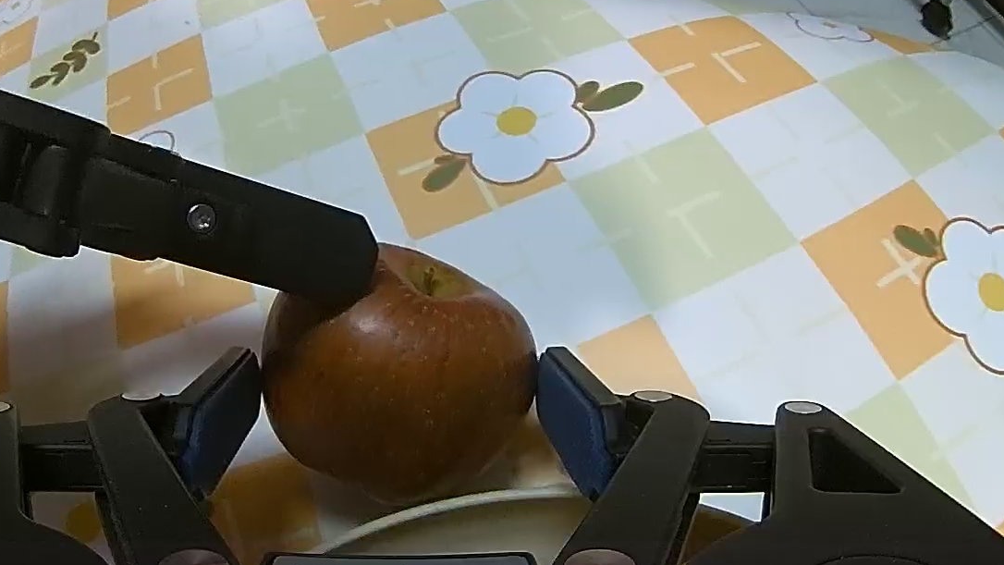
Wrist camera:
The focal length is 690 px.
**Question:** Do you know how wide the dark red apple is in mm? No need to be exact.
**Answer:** About 56 millimeters

